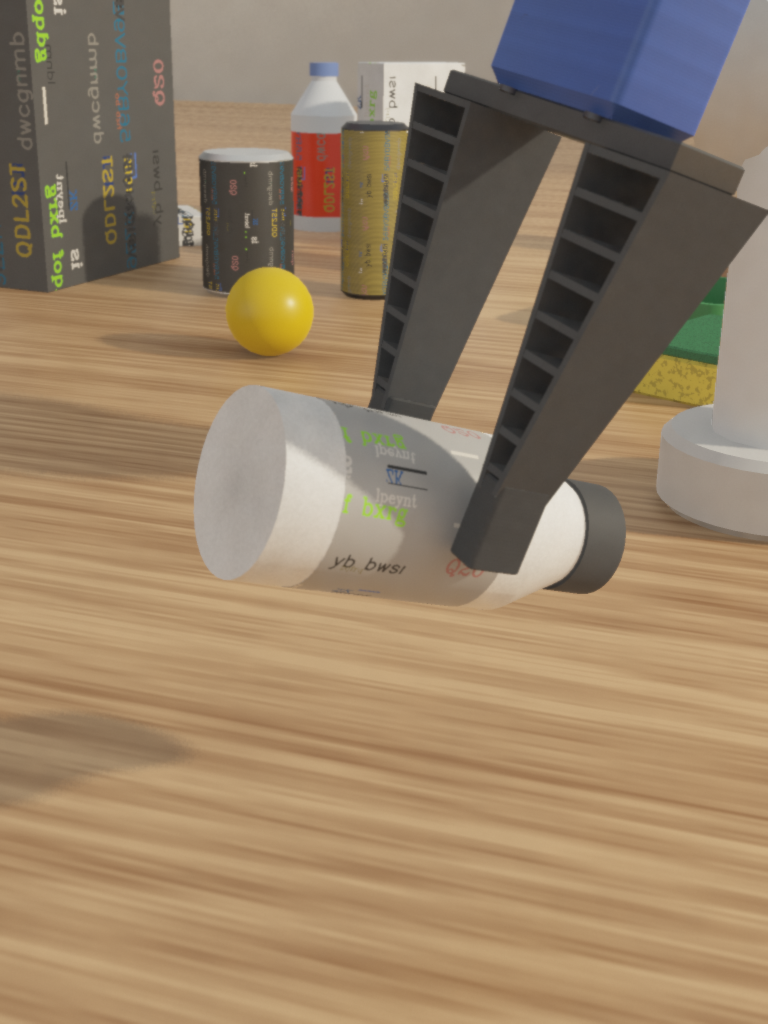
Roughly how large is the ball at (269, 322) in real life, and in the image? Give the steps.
Real size: about 5.5 cm
Edges: (269, 267), (269, 355)
Apparent size = 355 - 267 = 88 px
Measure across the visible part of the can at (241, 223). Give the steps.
Real size: about 7.2 cm
Edges: (201, 223), (293, 223)
Apparent size = 293 - 201 = 92 px
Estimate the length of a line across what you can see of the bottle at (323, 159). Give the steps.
Real size: about 17.0 cm
Edges: (323, 62), (323, 231)
Apparent size = 231 - 62 = 169 px
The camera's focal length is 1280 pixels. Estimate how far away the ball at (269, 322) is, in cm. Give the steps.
Depth = focal length * real size / apparent size = 1280 * 5.5 / 88 = 80.0 cm
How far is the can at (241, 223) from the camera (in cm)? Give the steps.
Depth = focal length * real size / apparent size = 1280 * 7.2 / 92 = 100.2 cm
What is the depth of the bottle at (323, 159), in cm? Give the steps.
Depth = focal length * real size / apparent size = 1280 * 17.0 / 169 = 128.8 cm
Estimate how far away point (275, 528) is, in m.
0.272
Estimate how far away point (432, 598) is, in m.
0.309
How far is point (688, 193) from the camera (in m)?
0.246
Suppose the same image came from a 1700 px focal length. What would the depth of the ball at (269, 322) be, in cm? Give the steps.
Depth = focal length * real size / apparent size = 1700 * 5.5 / 88 = 106.2 cm
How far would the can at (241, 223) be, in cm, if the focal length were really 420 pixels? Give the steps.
Depth = focal length * real size / apparent size = 420 * 7.2 / 92 = 32.9 cm
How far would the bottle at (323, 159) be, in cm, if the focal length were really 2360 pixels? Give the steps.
Depth = focal length * real size / apparent size = 2360 * 17.0 / 169 = 237.4 cm
